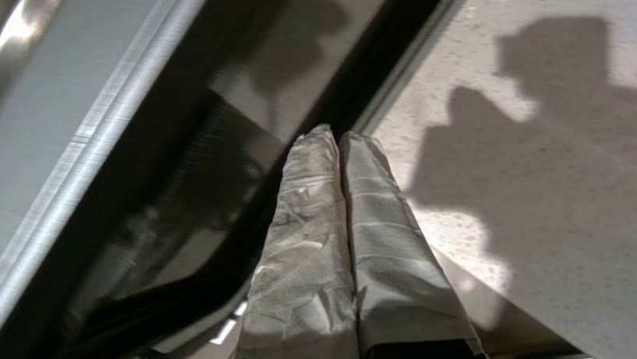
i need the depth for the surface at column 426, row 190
15.4 in
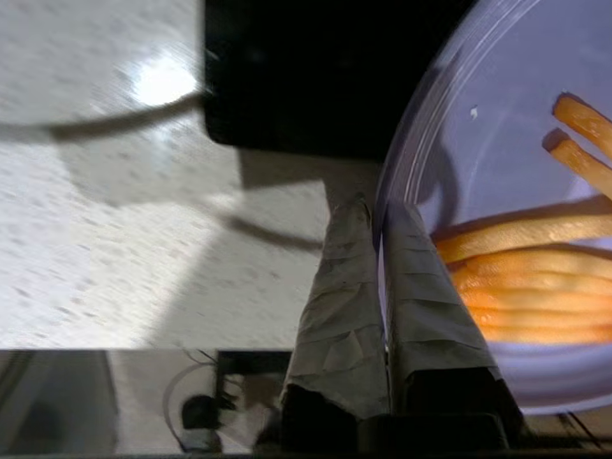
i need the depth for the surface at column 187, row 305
7.2 in
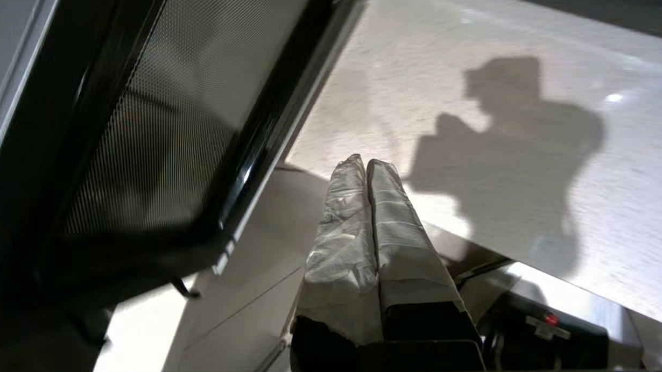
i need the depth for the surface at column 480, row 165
14.7 in
